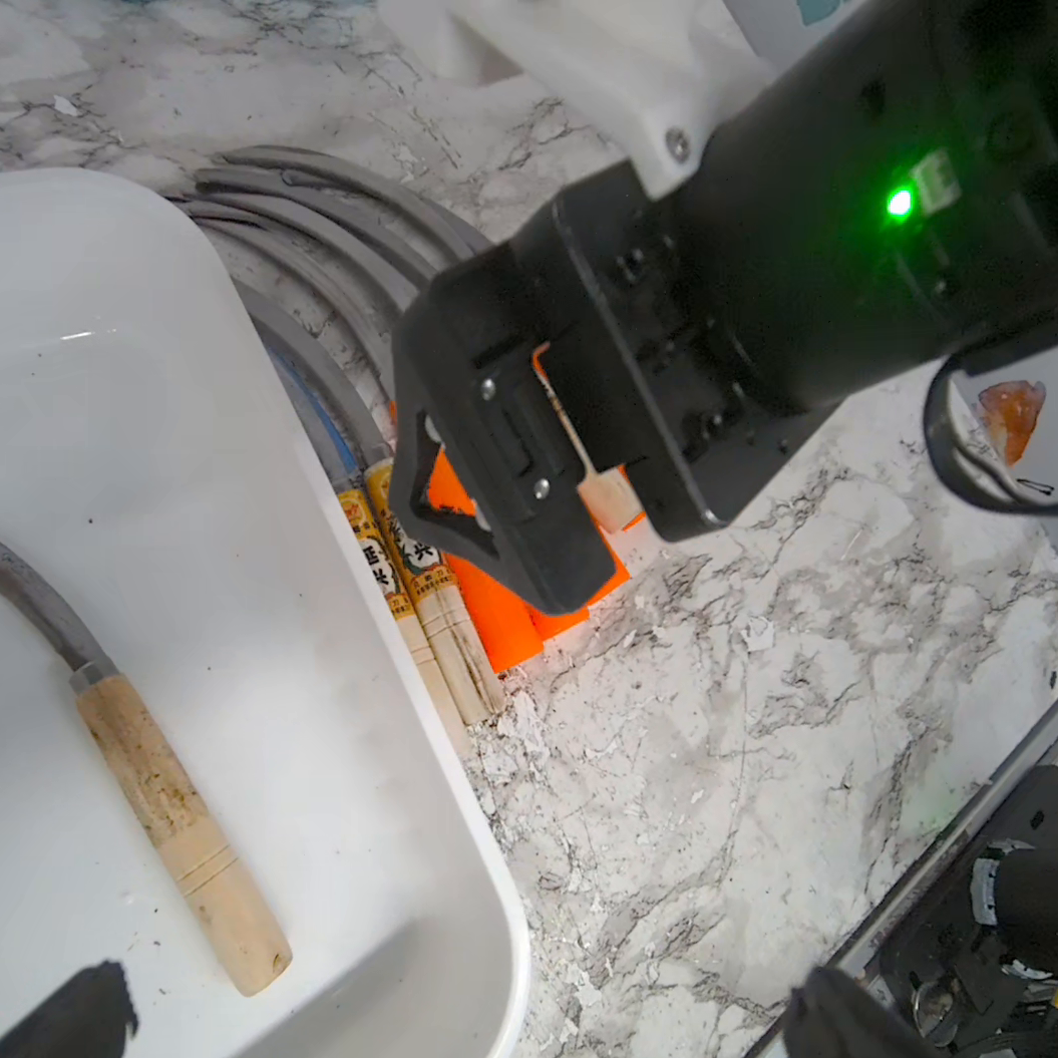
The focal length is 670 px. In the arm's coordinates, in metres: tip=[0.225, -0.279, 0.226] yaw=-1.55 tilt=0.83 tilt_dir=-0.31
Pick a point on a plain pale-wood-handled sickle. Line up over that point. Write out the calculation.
Plain pale-wood-handled sickle: pixel (200, 858)
Where the gripper would land: (279, 891)
Gap right in the image ≈ -0.034 m
Gap up in the image ≈ 0.014 m
Image right, in the arm's axes = (cos(yaw), sin(yaw)) = (cos(-1.55), sin(-1.55)) = (0.021, -1.000)
Image up, in the arm's axes = (-sin(yaw), cos(yaw)) = (1.000, 0.021)
Move = gap right × image right + gap up × image up = -0.034 × (0.021, -1.000) + 0.014 × (1.000, 0.021) = (0.013, 0.034) m
Goal = tip + move = (0.225, -0.279) + (0.013, 0.034) = (0.238, -0.245) m
Distance to move = √(0.013² + 0.034²) = 0.036 m
Lined up before the move (within 0.02 m)? 0.036 ≥ 0.02, so no
